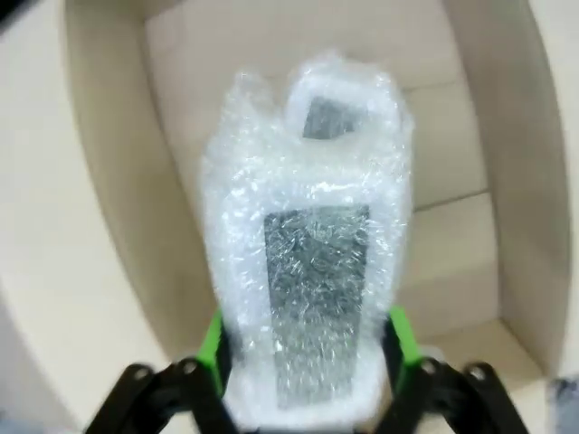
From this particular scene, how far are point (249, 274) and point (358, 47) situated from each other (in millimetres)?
195

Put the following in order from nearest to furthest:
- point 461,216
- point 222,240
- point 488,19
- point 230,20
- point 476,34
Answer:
point 222,240 → point 488,19 → point 476,34 → point 230,20 → point 461,216

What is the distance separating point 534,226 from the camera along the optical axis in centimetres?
17.9

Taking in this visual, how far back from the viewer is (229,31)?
0.728 ft

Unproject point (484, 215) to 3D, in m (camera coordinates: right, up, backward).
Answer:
(0.163, 0.008, -0.239)

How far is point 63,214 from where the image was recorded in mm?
158

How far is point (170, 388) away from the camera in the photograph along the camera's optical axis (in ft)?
0.299

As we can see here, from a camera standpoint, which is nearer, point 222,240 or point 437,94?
point 222,240

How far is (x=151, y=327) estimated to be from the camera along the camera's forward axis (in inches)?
7.02

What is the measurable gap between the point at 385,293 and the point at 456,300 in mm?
183

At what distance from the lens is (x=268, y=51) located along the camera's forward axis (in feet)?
0.735

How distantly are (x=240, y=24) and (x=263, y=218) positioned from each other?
193 mm

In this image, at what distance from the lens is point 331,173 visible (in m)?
0.104

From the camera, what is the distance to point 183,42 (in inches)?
8.93

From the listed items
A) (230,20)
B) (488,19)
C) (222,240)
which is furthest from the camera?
(230,20)

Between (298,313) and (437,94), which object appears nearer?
(298,313)

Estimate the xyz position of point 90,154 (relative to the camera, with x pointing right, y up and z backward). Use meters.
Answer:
(-0.112, 0.040, -0.158)

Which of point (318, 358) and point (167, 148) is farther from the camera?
point (167, 148)

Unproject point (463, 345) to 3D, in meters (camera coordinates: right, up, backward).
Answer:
(0.155, -0.108, -0.249)

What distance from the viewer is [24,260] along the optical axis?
0.163m

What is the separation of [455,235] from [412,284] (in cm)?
5.5

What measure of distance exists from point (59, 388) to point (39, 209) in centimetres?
14.3
